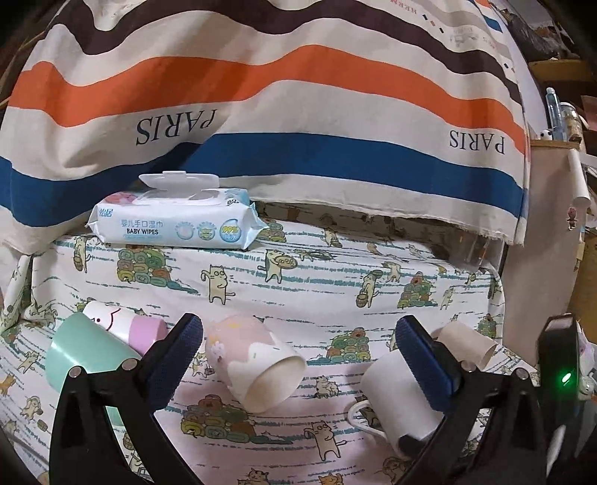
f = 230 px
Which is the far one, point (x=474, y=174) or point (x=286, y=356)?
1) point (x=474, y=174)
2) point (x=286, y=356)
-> 1
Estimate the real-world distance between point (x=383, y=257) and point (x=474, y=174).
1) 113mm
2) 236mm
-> 2
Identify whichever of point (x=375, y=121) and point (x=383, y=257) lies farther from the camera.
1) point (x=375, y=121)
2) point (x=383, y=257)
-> 2
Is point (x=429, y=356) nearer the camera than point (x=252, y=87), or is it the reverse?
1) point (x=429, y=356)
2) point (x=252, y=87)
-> 1
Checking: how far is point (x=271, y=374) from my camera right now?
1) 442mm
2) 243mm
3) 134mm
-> 2
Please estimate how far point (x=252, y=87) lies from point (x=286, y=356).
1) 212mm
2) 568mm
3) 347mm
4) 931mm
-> 3
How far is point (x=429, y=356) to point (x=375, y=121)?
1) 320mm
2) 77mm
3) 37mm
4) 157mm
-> 1
